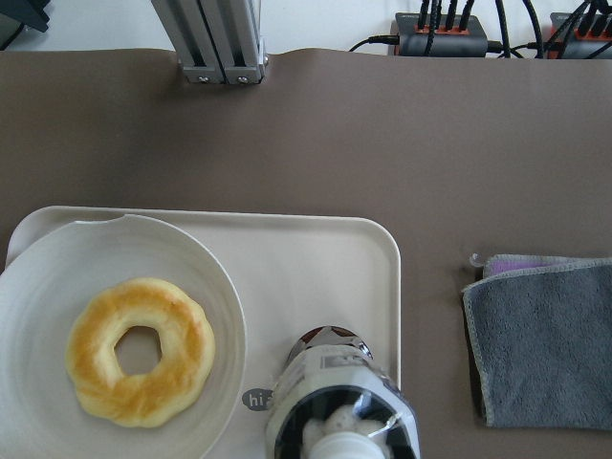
Seen from the camera, the tray @ (315,258) lies at a depth of 35.3 centimetres.
Seen from the camera, point (45,97) lies at a depth of 38.1 centimetres.
Seen from the camera, point (565,45) lies at a depth of 43.5 centimetres.
Seen from the camera, point (89,268) lies at a depth of 34.4 centimetres.
Seen from the camera, point (195,209) lies at a depth of 36.1 centimetres.
Seen from the camera, point (2,364) lies at a depth of 32.5 centimetres.
Measured from the camera, the farther of point (364,150) and point (89,379) is point (364,150).
